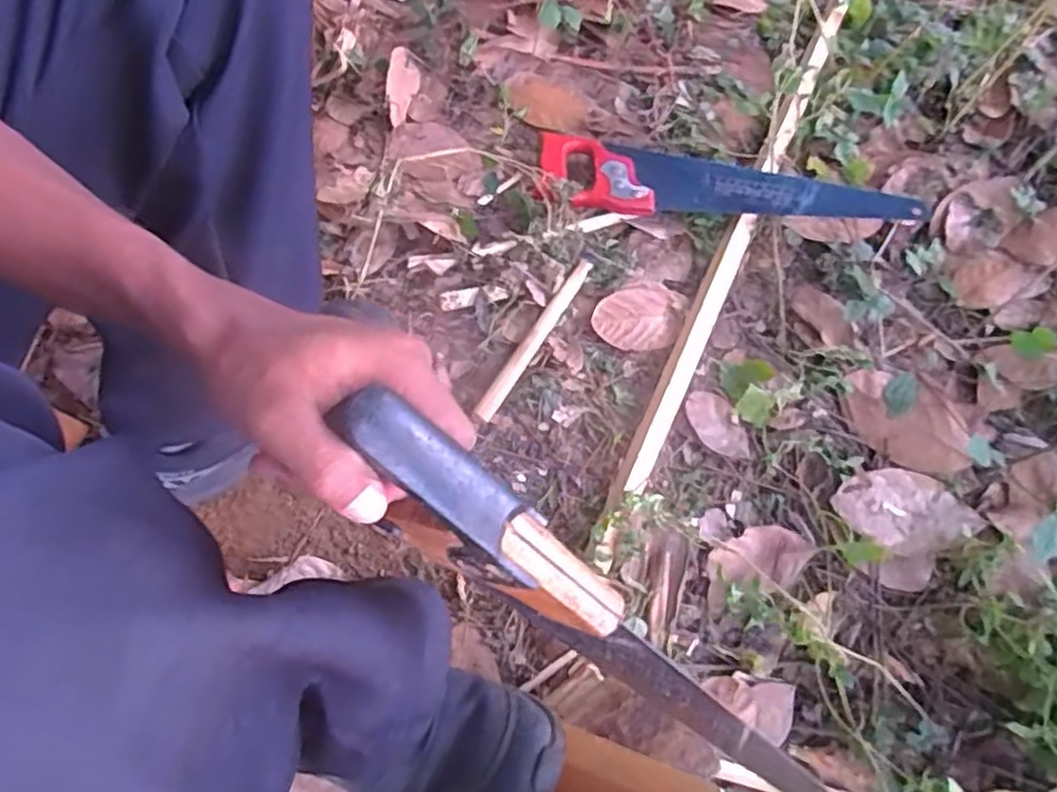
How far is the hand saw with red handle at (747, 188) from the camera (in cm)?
78.2
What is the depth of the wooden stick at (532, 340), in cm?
71.6
